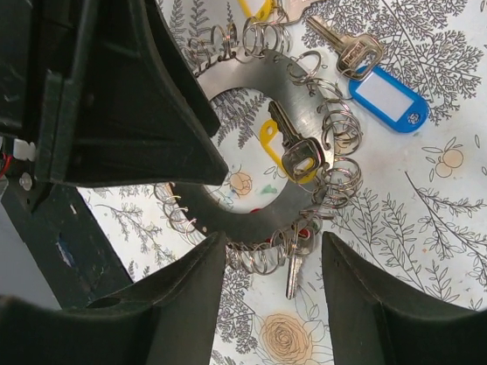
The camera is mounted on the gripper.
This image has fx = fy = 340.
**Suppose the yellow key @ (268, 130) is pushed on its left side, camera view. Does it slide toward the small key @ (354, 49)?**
yes

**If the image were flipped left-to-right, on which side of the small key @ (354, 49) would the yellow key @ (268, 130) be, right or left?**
right

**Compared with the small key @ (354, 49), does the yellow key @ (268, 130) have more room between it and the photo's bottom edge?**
no

